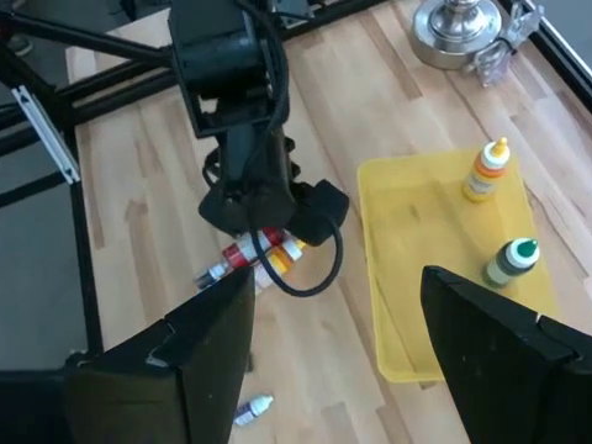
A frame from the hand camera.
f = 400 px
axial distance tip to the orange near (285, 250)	363 mm
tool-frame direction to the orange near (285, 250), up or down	down
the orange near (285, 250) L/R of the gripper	left
